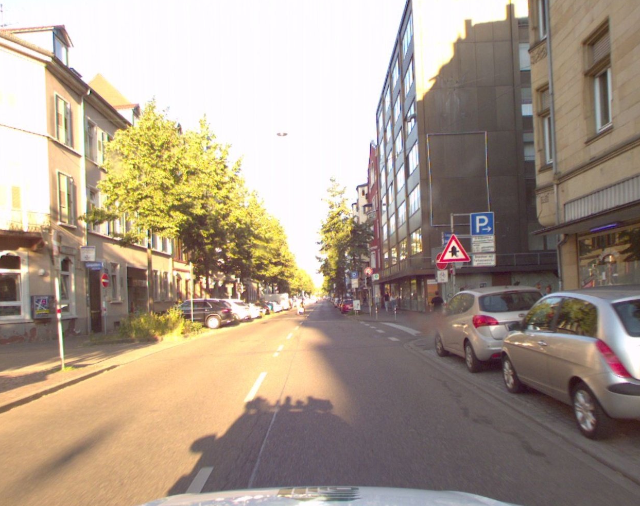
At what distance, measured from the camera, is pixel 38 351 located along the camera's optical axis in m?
17.7

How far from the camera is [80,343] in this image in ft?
63.8

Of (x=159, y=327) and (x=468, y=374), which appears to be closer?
(x=468, y=374)

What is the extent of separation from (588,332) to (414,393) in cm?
321

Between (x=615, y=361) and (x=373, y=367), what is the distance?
6088 mm

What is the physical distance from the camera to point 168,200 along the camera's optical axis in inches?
885

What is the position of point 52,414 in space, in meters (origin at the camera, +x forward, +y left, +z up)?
(6.85, 3.80, -2.26)

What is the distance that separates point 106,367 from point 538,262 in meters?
30.7

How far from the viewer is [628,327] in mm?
4860

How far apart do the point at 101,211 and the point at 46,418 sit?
62.3ft

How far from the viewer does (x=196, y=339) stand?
20.7 meters

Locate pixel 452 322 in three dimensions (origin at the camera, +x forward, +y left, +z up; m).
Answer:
(10.88, -2.89, -1.53)

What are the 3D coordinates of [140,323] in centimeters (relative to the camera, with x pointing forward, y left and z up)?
(2089, 761, -297)

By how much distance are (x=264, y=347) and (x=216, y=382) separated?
21.7 feet

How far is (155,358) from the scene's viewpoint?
1348cm

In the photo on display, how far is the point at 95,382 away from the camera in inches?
376

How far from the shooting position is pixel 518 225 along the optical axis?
3505 centimetres

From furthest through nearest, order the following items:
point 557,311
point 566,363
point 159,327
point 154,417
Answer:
point 159,327 > point 154,417 > point 557,311 > point 566,363

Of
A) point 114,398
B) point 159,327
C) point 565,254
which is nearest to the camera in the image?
point 114,398

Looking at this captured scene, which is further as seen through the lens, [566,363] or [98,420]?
[98,420]

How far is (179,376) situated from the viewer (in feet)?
32.9

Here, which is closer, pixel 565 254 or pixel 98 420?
pixel 98 420

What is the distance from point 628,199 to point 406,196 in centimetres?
3002
